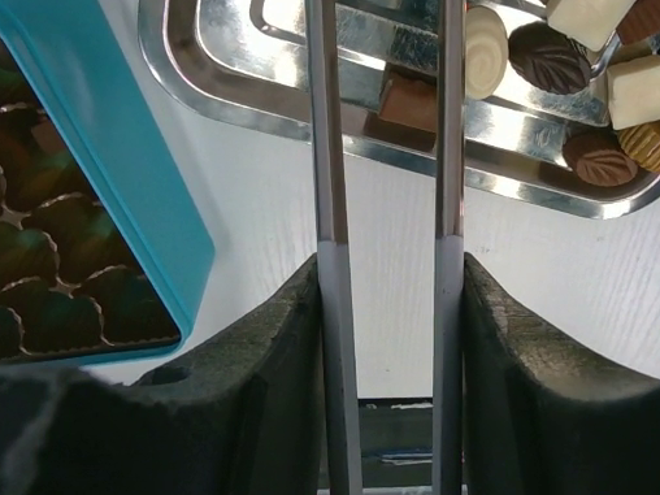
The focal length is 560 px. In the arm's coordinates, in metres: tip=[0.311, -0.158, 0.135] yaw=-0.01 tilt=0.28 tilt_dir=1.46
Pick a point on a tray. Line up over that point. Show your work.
Tray: pixel (230, 8)
Going straight down, the gripper lands at: (386, 90)
Offset right in the image ~ -0.063 m
Offset up in the image ~ 0.031 m
Image right, in the arm's axes = (cos(yaw), sin(yaw)) = (cos(-0.01), sin(-0.01)) = (1.000, -0.010)
Image up, in the arm's axes = (-sin(yaw), cos(yaw)) = (0.010, 1.000)
Move = offset right * image right + offset up * image up = -0.063 * (1.000, -0.010) + 0.031 * (0.010, 1.000) = (-0.063, 0.032) m
Target = tip + move = (0.311, -0.158) + (-0.063, 0.032) = (0.248, -0.126) m
Length of the move = sqrt((-0.063)**2 + 0.032**2) = 0.071 m
Lined up before moving (within 0.02 m)? 0.071 >= 0.02, so no
